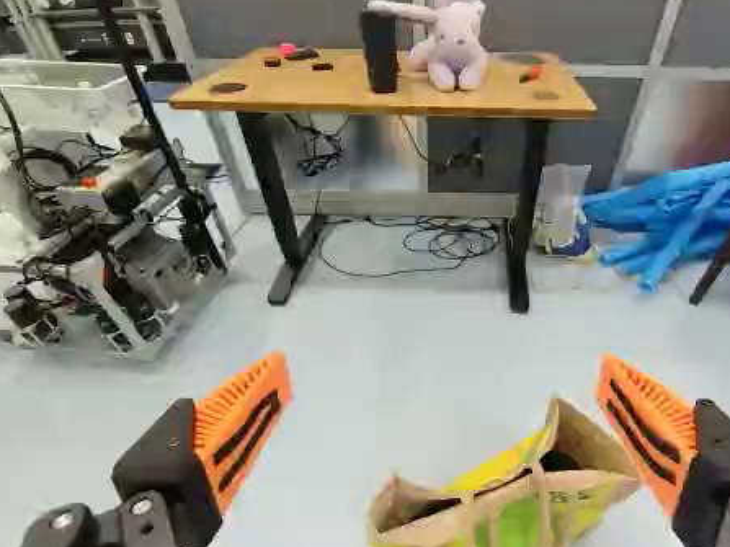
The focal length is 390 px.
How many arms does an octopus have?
Eight arms
closer to camera: the desk at (x=283, y=87) or point (x=222, y=307)?
desk at (x=283, y=87)
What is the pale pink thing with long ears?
It is a stuffed toy animal that looks like a rabbit.
the depth at the spot at (x=381, y=54), in centimetres?
93.5
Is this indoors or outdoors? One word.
Indoors
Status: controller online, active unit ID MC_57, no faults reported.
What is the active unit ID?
MC_57
Now find how far the plush toy at (x=453, y=40) is from the desk at (x=283, y=87). Answer in centimetres.
44.5
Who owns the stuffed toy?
The photo doesn't show who owns it.
